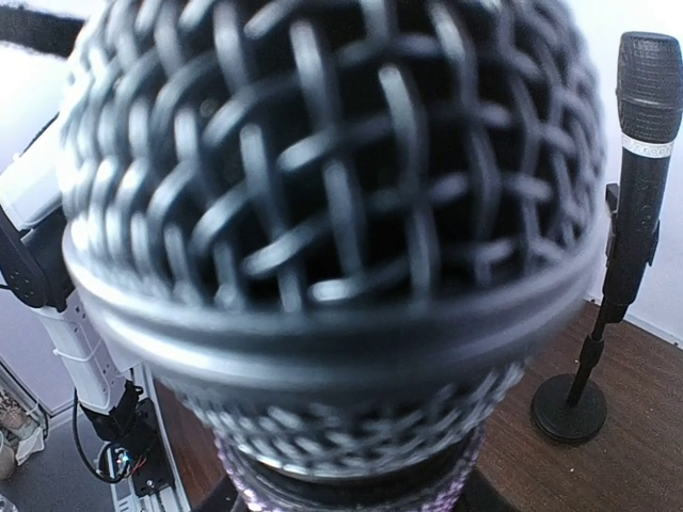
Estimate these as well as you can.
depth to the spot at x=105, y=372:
36.8 cm.
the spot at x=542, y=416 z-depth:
38.9 cm.
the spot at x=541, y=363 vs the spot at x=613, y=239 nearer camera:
The spot at x=613, y=239.
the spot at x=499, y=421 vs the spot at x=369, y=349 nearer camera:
The spot at x=369, y=349.
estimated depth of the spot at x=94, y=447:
47.8 cm.
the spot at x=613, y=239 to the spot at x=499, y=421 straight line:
31.1 cm.
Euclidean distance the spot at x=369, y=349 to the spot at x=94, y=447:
71.4 cm.
